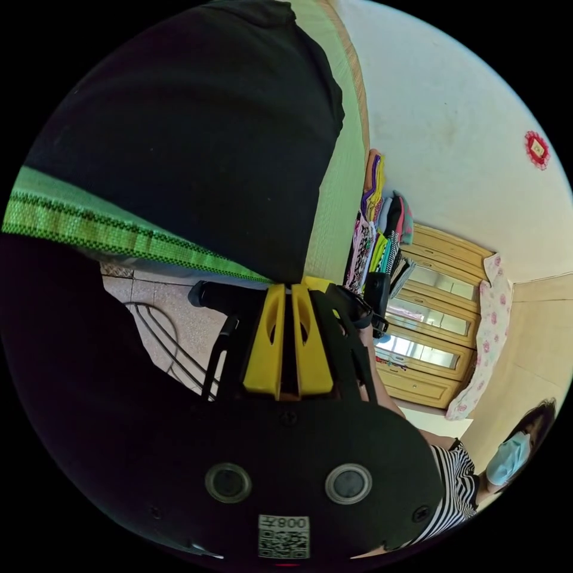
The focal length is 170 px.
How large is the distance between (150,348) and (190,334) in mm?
336

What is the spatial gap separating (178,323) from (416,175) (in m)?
2.602

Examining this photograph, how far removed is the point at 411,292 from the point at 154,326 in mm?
2930

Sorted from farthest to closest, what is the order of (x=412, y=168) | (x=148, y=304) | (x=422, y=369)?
1. (x=422, y=369)
2. (x=412, y=168)
3. (x=148, y=304)

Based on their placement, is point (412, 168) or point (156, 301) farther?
point (412, 168)

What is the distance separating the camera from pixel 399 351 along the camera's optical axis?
6.911 feet

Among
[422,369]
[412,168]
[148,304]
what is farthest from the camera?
[422,369]

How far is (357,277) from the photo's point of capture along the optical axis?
3.999 ft

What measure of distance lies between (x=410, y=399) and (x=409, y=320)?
1345 mm

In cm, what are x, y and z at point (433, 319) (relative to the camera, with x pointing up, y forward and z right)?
(-42.7, 195.1, 218.2)

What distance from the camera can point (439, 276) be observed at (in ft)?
6.406

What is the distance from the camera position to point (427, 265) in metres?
1.935

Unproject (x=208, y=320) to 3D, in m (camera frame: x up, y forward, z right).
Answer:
(-0.243, 1.259, -0.645)

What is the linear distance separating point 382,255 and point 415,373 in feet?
6.998

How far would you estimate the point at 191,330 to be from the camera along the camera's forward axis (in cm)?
113.1

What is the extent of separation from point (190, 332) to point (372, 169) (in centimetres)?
209.3

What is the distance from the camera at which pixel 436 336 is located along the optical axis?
6.140 feet

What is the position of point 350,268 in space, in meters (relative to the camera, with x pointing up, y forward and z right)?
(0.172, 1.231, 0.477)

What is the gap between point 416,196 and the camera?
153.0 cm

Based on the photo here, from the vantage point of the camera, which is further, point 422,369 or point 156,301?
point 422,369

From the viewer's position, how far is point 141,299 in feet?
2.426

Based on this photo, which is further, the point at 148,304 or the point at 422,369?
the point at 422,369

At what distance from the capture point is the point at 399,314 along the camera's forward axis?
2.164 meters
